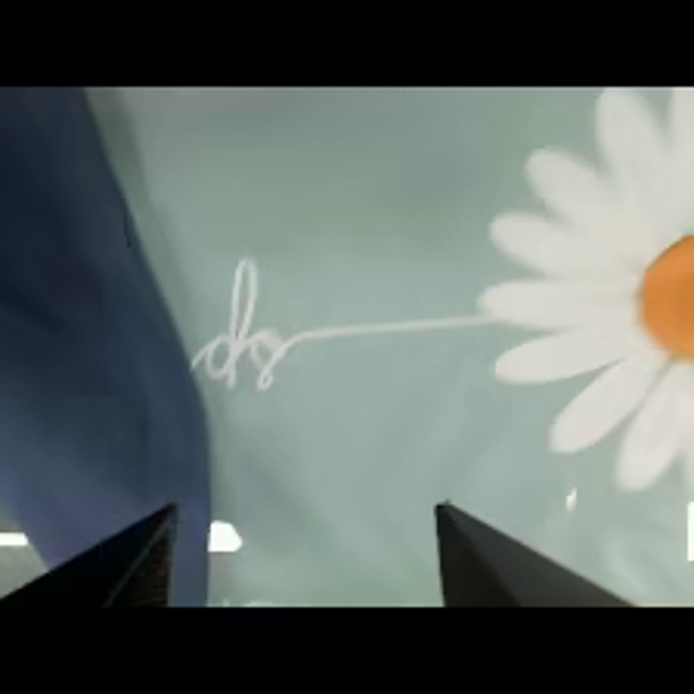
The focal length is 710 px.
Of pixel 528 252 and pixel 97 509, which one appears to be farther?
pixel 97 509

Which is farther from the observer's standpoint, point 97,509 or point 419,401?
point 97,509

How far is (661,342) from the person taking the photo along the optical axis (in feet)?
0.638

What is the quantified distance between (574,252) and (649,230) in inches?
0.73

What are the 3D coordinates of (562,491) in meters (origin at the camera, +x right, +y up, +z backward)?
(0.080, -0.032, -0.219)

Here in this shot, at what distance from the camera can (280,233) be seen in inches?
8.68

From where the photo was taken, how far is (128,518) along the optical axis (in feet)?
0.934

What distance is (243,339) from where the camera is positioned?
9.35 inches

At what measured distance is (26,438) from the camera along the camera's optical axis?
0.281 meters

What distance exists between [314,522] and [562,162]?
142mm

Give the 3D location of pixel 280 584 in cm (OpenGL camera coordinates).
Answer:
(-0.8, -7.5, -27.0)

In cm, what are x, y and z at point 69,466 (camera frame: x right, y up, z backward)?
(-9.2, -3.1, -28.1)

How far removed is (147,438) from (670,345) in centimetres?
17.5

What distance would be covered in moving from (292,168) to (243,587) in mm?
158

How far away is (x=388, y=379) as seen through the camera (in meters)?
0.226

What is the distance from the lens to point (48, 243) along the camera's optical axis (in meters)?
0.246

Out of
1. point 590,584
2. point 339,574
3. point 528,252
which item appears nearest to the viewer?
point 590,584

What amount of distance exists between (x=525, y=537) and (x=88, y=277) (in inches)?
6.71

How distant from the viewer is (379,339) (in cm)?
22.2

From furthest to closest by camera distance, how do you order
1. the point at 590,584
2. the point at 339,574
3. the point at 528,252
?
the point at 339,574 → the point at 528,252 → the point at 590,584

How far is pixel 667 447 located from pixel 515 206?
8.1cm

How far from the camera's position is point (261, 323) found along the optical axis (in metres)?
0.233
